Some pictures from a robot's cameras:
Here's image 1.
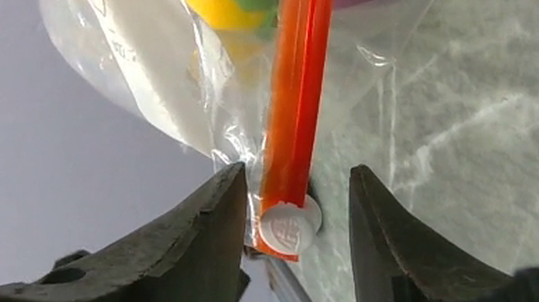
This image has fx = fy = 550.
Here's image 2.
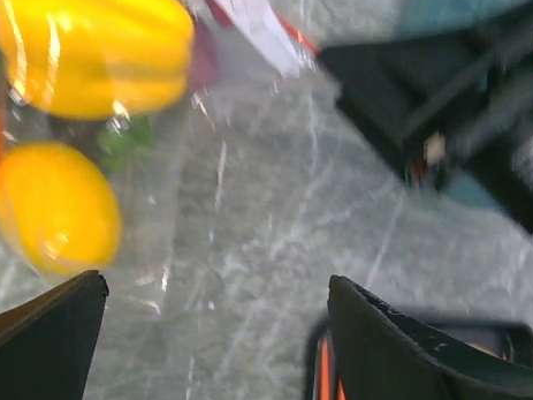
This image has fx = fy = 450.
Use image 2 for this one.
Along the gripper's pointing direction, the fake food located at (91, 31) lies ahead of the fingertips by 12 cm.
